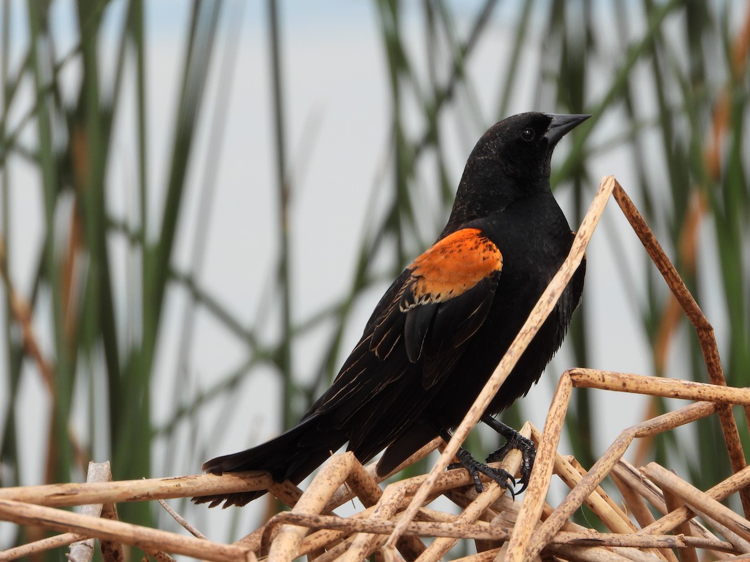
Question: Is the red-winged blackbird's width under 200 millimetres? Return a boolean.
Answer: True

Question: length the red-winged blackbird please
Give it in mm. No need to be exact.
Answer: About 234 millimetres, I think.

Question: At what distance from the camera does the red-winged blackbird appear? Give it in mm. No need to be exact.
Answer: The depth is 550 millimetres.

